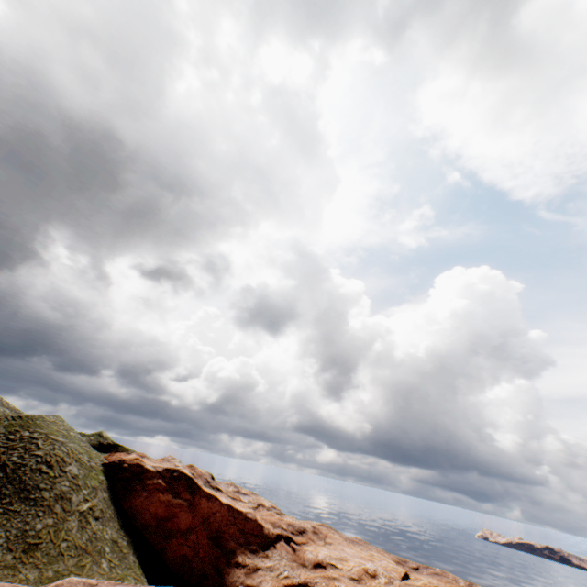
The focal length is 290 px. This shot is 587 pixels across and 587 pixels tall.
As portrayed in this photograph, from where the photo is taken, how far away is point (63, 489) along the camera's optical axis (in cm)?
2919

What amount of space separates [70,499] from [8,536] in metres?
6.03

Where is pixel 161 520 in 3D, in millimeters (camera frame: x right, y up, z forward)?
(-15597, -26901, 34781)

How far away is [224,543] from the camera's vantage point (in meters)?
36.4

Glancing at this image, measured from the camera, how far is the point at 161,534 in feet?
112

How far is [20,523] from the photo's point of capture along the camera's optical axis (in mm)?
24156

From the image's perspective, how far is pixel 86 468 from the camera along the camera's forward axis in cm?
3384

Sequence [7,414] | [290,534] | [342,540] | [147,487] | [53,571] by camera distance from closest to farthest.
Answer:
[53,571] → [147,487] → [290,534] → [342,540] → [7,414]

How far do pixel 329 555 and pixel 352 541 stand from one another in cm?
1241

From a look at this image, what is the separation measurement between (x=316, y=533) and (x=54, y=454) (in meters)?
41.5

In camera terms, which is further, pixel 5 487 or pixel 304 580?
pixel 304 580

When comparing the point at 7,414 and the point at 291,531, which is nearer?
the point at 291,531

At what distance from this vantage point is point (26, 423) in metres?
33.8

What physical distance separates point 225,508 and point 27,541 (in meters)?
20.5

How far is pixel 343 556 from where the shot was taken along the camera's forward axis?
144 feet

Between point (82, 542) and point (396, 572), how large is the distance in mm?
43128

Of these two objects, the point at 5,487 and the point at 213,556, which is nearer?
the point at 5,487

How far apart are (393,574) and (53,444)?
161 ft

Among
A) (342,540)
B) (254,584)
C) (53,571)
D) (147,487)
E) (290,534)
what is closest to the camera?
(53,571)

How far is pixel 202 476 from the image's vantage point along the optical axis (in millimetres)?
53562

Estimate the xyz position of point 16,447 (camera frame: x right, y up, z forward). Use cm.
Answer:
(-2853, -1585, 3028)

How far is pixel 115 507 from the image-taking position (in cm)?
3297

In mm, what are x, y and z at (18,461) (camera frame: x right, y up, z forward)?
(-26820, -16433, 28656)
